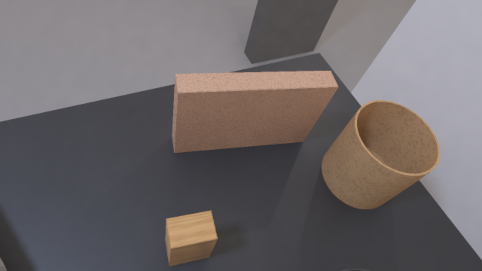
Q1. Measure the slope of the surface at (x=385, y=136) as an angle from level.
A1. 89°

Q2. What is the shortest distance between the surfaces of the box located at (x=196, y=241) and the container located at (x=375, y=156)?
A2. 17 cm

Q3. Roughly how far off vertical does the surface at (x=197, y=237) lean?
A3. 89°

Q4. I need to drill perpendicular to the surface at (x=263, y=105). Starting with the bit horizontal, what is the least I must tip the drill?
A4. 0°

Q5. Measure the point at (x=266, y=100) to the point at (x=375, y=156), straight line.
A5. 20 cm

